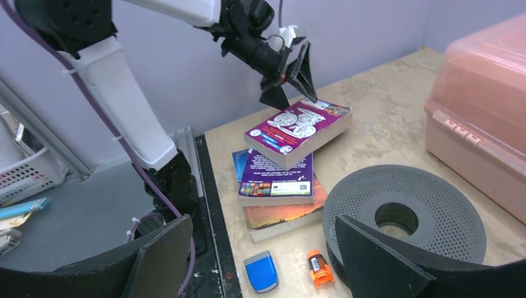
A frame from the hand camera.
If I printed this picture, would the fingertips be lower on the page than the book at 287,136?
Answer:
Yes.
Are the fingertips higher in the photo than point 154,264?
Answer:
Yes.
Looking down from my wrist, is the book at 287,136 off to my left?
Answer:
No
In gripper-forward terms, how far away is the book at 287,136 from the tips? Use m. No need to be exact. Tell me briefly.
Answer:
About 0.33 m along the axis.
